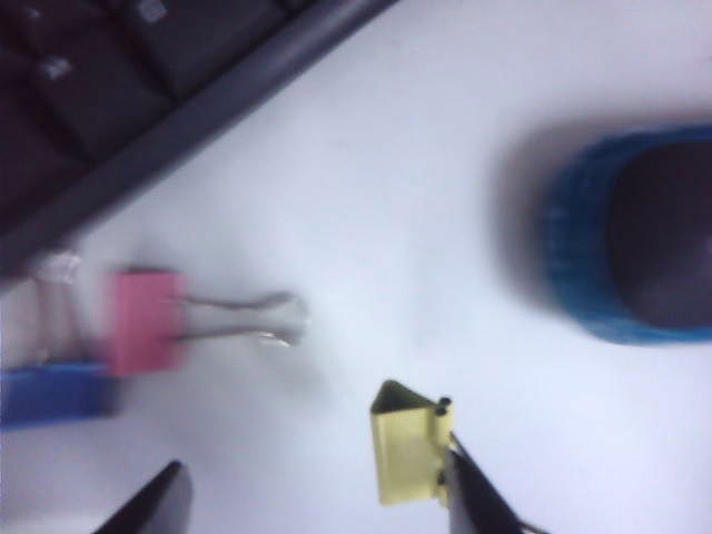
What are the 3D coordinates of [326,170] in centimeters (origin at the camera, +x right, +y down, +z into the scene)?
(-1.0, -2.6, 13.5)

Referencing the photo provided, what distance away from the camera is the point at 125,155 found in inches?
4.47

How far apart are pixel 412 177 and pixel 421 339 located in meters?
0.045

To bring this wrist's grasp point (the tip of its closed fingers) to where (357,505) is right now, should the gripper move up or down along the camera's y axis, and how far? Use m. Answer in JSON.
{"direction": "down", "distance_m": 0.028}

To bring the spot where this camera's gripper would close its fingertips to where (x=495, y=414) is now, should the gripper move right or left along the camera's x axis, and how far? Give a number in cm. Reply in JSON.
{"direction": "right", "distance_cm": 4.6}

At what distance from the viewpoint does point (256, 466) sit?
0.451ft

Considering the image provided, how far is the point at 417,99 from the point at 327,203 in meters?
0.037

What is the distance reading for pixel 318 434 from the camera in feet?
0.456

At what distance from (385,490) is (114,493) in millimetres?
76

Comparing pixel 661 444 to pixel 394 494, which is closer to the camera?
pixel 394 494

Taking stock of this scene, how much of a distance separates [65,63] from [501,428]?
0.140 metres

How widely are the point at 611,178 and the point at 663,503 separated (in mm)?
104

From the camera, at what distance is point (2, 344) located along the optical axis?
0.128m

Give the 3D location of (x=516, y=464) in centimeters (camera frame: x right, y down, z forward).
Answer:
(4.4, 5.6, 14.6)

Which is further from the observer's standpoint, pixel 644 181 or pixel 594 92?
pixel 594 92

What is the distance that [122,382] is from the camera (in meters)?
0.132

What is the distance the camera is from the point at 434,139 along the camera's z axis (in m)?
0.137

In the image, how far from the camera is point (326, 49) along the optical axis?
0.399 ft

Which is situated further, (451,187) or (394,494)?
(451,187)

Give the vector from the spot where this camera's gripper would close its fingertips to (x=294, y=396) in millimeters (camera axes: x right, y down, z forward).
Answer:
(-10, -3, 43)

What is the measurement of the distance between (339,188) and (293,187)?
12 millimetres

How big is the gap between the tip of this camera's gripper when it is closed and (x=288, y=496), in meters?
0.052

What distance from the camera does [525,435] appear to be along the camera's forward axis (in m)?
0.146

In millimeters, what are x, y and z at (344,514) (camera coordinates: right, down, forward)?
(-6, 69, 141)

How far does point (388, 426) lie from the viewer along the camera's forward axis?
106mm
